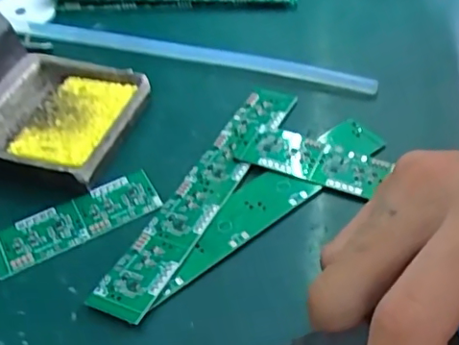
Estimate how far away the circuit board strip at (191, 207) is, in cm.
26.2
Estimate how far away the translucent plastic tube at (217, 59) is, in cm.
31.6
